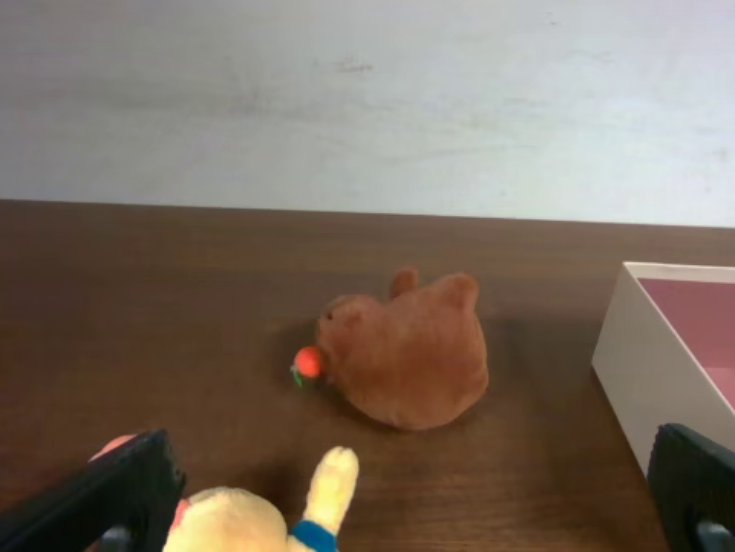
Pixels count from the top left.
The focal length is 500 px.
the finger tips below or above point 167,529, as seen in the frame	above
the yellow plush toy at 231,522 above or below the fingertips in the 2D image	below
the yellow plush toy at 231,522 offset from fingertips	left: 7.4 centimeters, down: 10.3 centimeters, forward: 6.3 centimeters
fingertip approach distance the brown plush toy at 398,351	17.7 centimeters
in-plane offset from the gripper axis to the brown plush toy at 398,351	left: 1.2 centimeters, down: 9.9 centimeters
